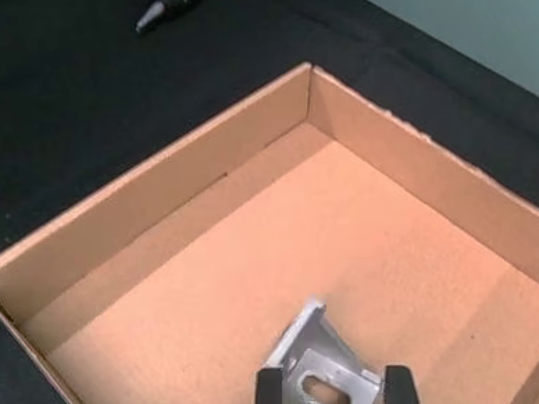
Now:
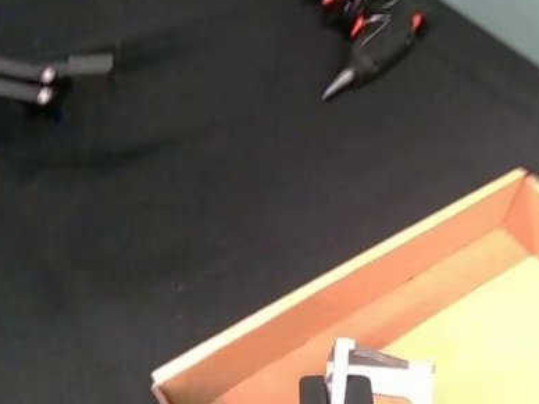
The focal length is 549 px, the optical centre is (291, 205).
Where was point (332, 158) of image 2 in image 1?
[150, 84]
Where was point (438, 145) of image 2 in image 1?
[249, 61]
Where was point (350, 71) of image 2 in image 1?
[160, 3]
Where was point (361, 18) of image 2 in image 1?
out of view
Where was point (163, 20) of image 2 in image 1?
out of view
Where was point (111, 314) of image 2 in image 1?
out of view
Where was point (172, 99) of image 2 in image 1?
out of view
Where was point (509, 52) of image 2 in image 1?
out of view
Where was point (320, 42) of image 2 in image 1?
out of view
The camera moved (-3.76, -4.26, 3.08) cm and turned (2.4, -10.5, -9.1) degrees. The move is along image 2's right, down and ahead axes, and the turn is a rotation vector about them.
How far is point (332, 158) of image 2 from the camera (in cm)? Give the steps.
Same point in image 1: (150, 84)
Lens distortion: small
Corrected for the turn = (150, 84) rotated by (-2.4, 10.5, 9.1) degrees = (272, 99)
Shift in x = 272 − 332 = -60 px
Pixels from centre = 272 − 291 = -19 px
Depth = (focal length × move right − pixels from centre × move ahead) / shift = (549 × (-3.76) − (-19) × 3.08) / (-60) = (-2064.24 − (-58.52)) / (-60) = -2005.72 / (-60) = 33.4 cm
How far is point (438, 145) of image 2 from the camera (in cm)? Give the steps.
Same point in image 1: (249, 61)
Lens distortion: small
Corrected for the turn = (249, 61) rotated by (-2.4, 10.5, 9.1) degrees = (371, 88)
Shift in x = 371 − 438 = -67 px
Pixels from centre = 371 − 291 = 80 px
Depth = (focal length × move right − pixels from centre × move ahead) / shift = (549 × (-3.76) − 80 × 3.08) / (-67) = (-2064.24 − 246.4) / (-67) = -2310.64 / (-67) = 34.5 cm
